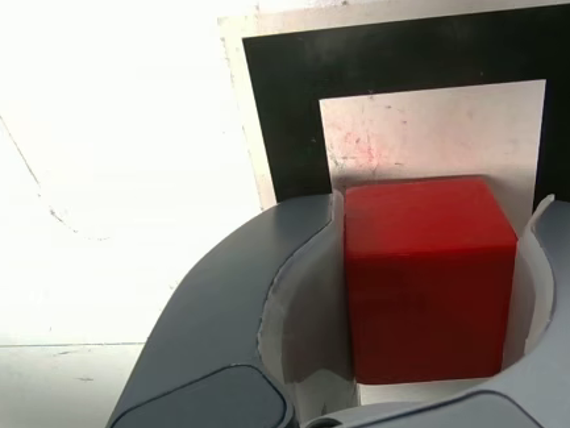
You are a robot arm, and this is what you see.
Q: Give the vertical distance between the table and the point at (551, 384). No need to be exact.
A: 95 millimeters
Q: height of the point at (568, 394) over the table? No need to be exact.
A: 97 millimeters
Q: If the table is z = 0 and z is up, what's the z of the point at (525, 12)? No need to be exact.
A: 0 millimeters
